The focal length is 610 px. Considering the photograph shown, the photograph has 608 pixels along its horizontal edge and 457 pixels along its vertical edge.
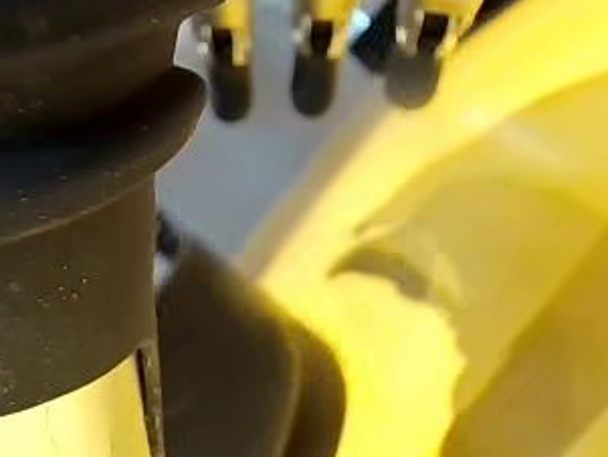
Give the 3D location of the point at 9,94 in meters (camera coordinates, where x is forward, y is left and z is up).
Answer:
(0.050, 0.026, 0.012)

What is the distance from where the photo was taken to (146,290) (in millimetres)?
76

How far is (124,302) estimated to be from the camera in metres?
0.072

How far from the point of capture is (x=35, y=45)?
4.7 cm

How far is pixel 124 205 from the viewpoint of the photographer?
0.213 feet

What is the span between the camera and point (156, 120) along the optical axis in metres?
0.061

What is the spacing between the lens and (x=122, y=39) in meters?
0.054

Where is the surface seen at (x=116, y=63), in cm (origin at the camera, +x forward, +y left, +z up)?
(5.6, 1.8, 1.6)

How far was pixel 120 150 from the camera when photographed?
0.057 m

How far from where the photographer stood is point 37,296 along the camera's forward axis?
0.063 metres

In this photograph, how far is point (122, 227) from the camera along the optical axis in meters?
0.066
